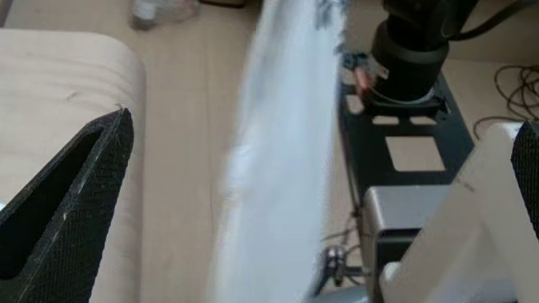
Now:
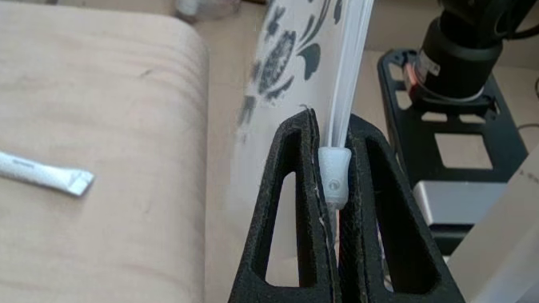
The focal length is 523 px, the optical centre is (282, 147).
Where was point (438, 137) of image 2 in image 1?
[389, 140]
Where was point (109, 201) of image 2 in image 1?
hidden
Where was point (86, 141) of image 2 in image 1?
[8, 171]
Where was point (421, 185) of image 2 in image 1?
[372, 190]
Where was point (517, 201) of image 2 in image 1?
[456, 208]
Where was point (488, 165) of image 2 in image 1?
[440, 167]
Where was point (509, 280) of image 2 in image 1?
[452, 287]
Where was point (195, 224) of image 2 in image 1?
[125, 252]
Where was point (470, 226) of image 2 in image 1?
[418, 230]
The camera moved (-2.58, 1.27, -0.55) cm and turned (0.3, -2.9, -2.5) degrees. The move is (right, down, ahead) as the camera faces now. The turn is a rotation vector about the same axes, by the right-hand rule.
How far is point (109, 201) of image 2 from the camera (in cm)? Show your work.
In image 1: hidden, so can't triangulate
Depth by eye: about 28.5 cm
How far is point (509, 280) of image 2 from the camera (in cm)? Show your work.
In image 1: (452, 287)
Lens distortion: small
With the camera's turn undone = (452, 287) rotated by (-0.3, 2.9, 2.5) degrees = (476, 300)
Parallax in x = 476 - 509 = -33 px
Pixels from centre = 476 - 282 = 194 px
Depth = (focal length * move right - pixels from centre * move ahead) / parallax = (523 * (-2.58) - 194 * (-0.55)) / (-33) = (-1349.34 - (-106.7)) / (-33) = -1242.64 / (-33) = 37.7 cm
